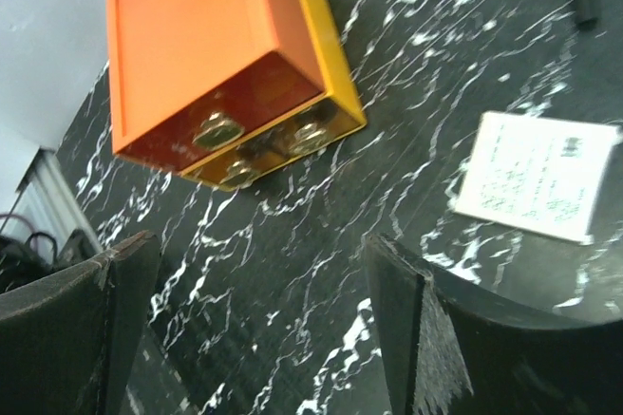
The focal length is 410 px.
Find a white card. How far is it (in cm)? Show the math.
Position in the image: (539, 178)
Edge pixels: (524, 229), (552, 118)
Apparent size = sqrt((552 - 524)**2 + (229 - 118)**2) = 114 px
Physical size ~ 7.8 cm
Depth = focal length * physical size / apparent size = 410 * 7.8 / 114 = 28.1 cm
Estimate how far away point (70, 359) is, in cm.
8.7
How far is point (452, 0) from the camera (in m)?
0.35
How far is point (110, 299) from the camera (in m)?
0.11
